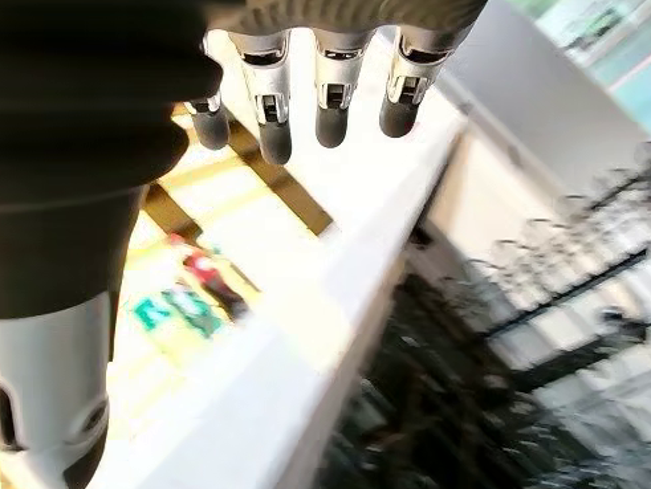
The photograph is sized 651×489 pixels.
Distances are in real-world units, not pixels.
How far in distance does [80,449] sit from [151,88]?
0.233 feet

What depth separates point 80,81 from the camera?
0.052 meters

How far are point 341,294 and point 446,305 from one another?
0.309 metres

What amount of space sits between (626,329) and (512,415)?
0.187m

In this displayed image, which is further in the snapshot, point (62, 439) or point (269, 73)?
point (269, 73)

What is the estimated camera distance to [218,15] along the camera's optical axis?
6.4 centimetres

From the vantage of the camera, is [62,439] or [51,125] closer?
[51,125]

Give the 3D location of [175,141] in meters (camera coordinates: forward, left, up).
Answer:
(0.070, 0.026, 0.018)

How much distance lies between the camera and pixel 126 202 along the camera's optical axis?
6.6cm

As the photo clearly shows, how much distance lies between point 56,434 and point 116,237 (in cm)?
4.0

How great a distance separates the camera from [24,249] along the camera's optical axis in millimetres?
56

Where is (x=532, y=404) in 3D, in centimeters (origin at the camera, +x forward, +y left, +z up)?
(63.4, -29.1, -22.9)

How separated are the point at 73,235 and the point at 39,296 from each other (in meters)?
0.011

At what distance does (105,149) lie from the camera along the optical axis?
59 mm

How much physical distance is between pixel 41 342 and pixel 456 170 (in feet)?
3.087

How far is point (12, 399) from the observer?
6.6cm

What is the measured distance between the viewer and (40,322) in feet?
0.205

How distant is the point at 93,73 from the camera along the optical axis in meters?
0.053

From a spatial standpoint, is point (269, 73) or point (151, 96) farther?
point (269, 73)

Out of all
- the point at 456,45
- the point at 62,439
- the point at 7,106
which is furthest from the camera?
the point at 456,45

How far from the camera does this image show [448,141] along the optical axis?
961 mm

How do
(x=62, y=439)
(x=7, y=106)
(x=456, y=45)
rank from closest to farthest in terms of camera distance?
(x=7, y=106) → (x=62, y=439) → (x=456, y=45)

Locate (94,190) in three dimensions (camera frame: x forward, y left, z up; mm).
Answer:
(59, 34, 8)
